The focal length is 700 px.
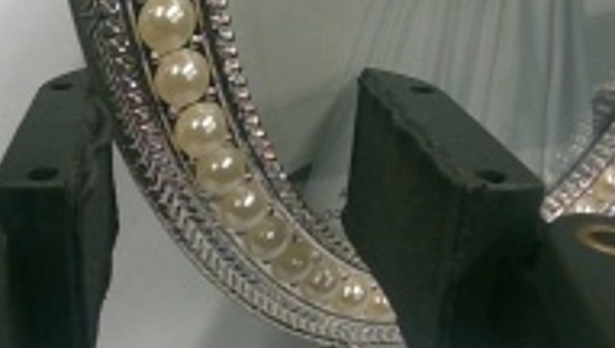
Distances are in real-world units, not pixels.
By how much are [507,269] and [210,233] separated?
0.126 feet

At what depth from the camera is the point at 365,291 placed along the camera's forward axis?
116 millimetres

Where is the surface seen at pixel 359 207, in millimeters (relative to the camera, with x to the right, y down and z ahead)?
(7, 5, 106)

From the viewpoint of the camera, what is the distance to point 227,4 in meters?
0.086

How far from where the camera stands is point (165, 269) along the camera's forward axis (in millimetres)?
149

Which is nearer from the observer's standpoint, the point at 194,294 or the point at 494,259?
the point at 494,259

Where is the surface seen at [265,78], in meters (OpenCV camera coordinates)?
(-0.006, -0.014, 0.101)

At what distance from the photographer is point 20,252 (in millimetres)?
74

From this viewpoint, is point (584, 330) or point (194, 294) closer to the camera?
point (584, 330)

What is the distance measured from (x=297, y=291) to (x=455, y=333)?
1.18 inches

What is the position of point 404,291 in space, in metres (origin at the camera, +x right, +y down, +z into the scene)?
(0.012, 0.015, 0.093)

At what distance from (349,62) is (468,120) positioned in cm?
2.3

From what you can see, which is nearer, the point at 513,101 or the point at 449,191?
the point at 449,191

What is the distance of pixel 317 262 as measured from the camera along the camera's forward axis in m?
0.108

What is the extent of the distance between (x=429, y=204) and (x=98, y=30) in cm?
4.5

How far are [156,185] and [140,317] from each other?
0.196 ft

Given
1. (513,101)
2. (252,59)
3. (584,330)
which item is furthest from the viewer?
(513,101)

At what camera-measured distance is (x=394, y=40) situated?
116 mm

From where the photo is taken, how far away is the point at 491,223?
0.081 m

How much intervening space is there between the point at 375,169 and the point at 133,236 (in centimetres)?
7.2

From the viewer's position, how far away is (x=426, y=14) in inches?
4.63

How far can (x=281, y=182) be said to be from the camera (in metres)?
0.100

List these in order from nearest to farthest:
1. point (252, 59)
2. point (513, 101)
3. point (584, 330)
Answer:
point (584, 330), point (252, 59), point (513, 101)
